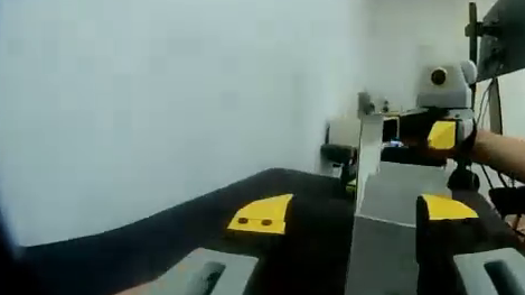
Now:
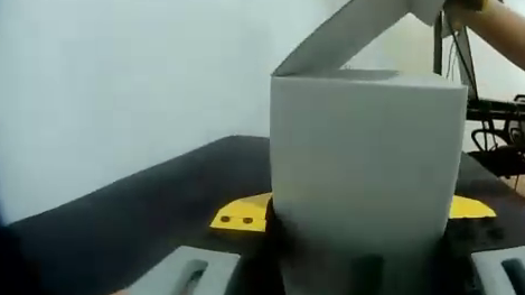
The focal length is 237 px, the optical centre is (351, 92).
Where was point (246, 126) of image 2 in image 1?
[288, 159]
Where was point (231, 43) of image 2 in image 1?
[277, 83]
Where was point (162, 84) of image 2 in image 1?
[215, 125]
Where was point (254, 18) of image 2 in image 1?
[298, 58]
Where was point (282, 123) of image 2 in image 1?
[363, 239]
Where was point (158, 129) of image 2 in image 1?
[209, 164]
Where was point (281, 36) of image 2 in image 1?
[322, 73]
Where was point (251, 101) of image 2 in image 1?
[291, 136]
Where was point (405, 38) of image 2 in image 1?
hidden
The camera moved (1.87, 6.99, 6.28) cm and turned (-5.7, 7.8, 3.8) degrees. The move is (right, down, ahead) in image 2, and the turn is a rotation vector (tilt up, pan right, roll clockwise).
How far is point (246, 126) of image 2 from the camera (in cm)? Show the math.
Match in image 1: (288, 159)
Lens distortion: too large to triangulate
Depth by eye ~ 77.4 cm
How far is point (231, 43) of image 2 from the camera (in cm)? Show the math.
Match in image 1: (277, 83)
Lens distortion: too large to triangulate
Depth by eye ~ 65.9 cm
